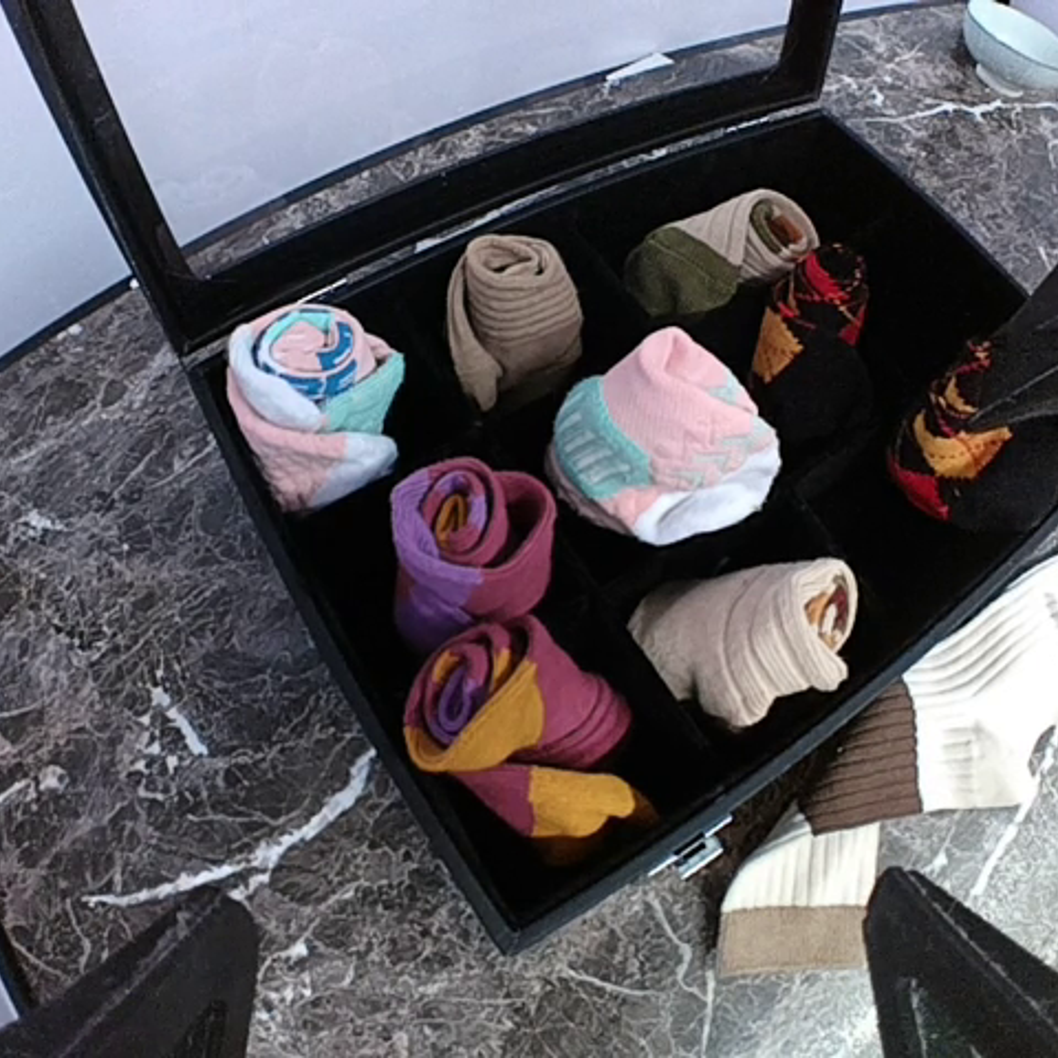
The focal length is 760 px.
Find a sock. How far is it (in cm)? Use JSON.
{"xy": [752, 638], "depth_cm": 22.5}
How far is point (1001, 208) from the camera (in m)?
0.440
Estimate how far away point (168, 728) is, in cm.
28.9
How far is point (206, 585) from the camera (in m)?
0.316
